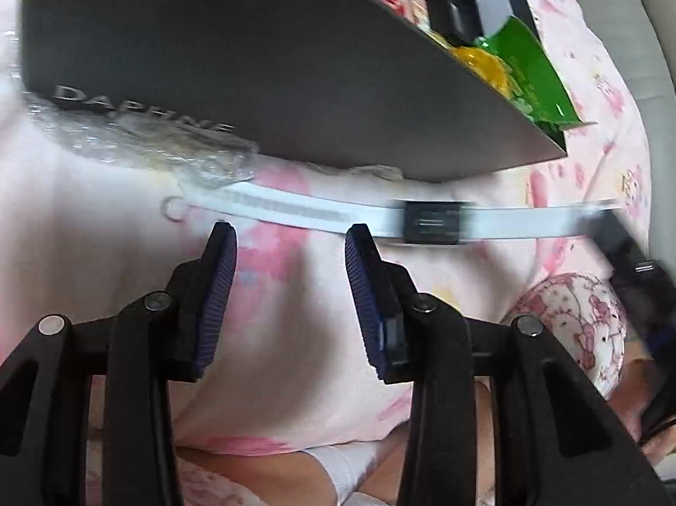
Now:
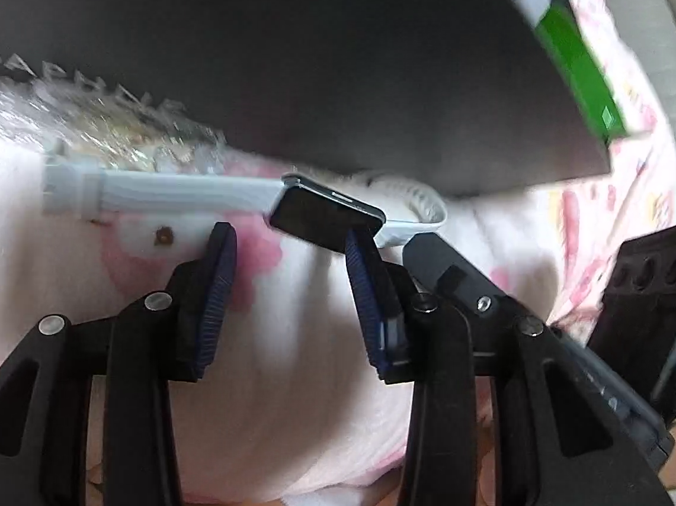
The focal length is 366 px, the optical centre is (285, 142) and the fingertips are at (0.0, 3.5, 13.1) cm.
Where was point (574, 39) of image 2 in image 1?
[531, 44]
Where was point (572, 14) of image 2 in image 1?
[530, 19]
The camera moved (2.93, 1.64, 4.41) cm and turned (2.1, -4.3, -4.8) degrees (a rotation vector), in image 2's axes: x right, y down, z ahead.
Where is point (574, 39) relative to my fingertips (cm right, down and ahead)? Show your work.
In image 1: (531, 44)
Lens distortion: too large to triangulate
Depth ≈ 16.1 cm
Right of the camera ≈ 17.2 cm
Down from the camera ≈ -6.1 cm
Offset = (right, down, depth) - fingertips = (17.2, -6.1, 16.1) - (0.0, 3.5, 13.1) = (17.2, -9.6, 3.0) cm
Would the fingertips close on that exact spot? no
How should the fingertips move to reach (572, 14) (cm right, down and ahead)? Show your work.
In image 1: (530, 19)
Lens distortion: too large to triangulate
Depth ≈ 18.1 cm
Right of the camera ≈ 19.6 cm
Down from the camera ≈ -8.8 cm
Offset = (right, down, depth) - fingertips = (19.6, -8.8, 18.1) - (0.0, 3.5, 13.1) = (19.6, -12.3, 5.0) cm
Would the fingertips close on that exact spot? no
